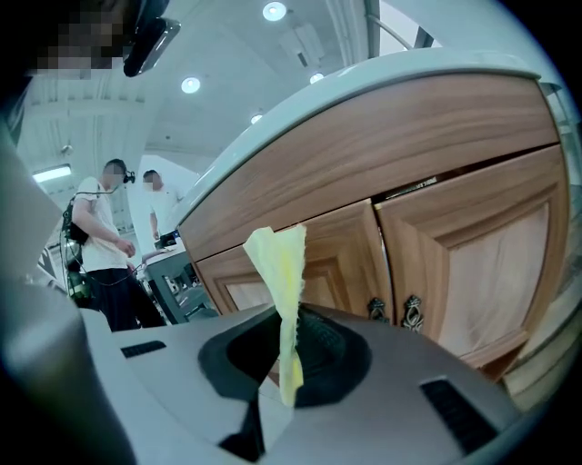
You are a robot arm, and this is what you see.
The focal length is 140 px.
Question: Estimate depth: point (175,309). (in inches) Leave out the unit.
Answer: 23.9

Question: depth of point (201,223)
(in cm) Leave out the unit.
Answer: 17.2

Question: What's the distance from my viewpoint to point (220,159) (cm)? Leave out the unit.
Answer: 12.3

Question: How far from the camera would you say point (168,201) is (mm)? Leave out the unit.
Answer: 2899

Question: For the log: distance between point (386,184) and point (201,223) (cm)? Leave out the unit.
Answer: 21.1

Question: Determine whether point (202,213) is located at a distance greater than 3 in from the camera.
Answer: Yes

